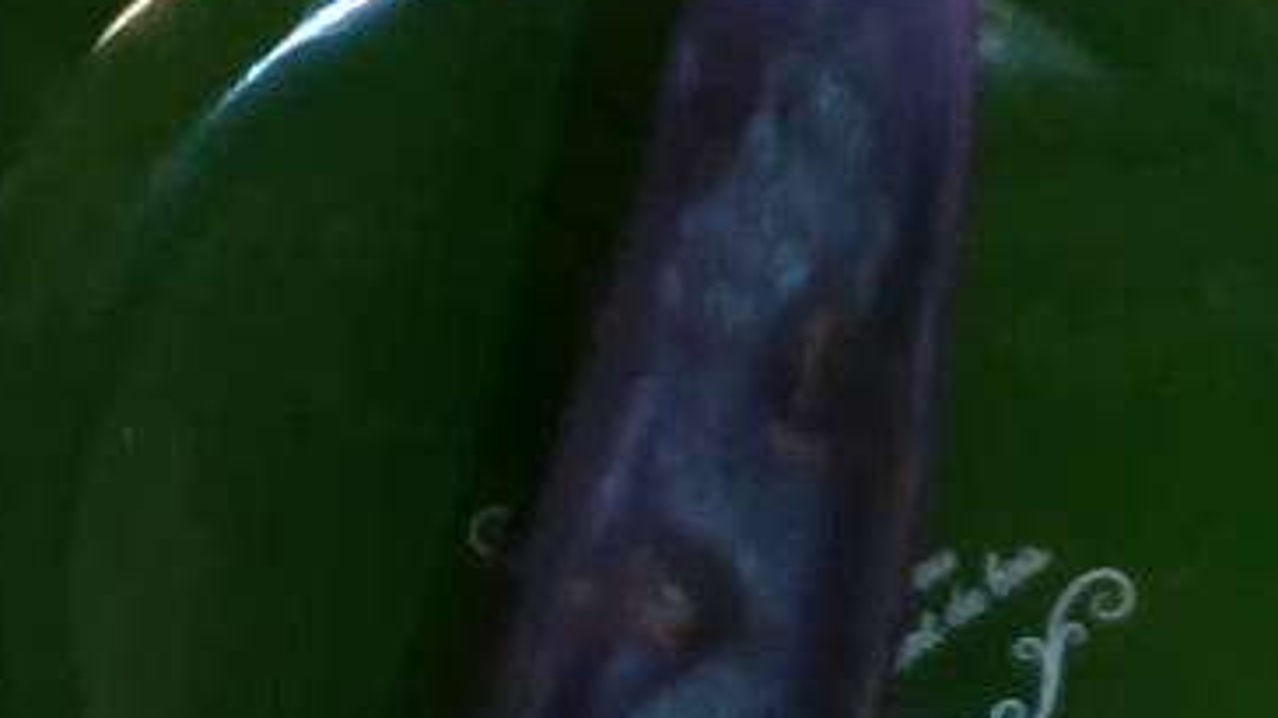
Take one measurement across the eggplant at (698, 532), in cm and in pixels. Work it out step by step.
Real size ~ 3.4 cm
Edge pixels: (543, 492), (902, 586)
Size in the image = sqrt((902 - 543)**2 + (586 - 492)**2) = 371 px
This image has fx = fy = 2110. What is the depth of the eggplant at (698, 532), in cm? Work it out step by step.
Distance from the camera = focal length * real size / size in the image = 2110 * 3.4 / 371 = 19.3 cm
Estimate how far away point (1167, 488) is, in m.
0.229
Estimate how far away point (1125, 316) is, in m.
0.232
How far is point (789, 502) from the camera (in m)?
0.192
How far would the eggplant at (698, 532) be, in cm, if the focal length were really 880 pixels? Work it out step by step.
Distance from the camera = focal length * real size / size in the image = 880 * 3.4 / 371 = 8.1 cm
